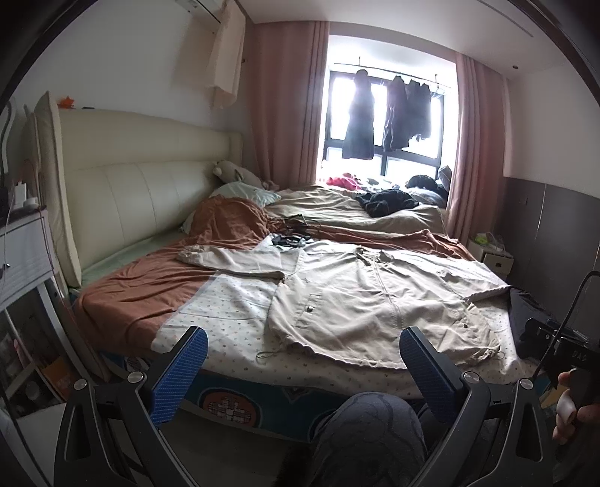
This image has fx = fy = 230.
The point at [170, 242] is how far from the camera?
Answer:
97.2 cm
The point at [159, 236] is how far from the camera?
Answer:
102.5 cm
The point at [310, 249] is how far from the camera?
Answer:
103.6 cm
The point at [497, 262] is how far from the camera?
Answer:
139.9 cm
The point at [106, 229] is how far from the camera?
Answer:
63.9 cm
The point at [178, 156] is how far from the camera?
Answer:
110.0 cm
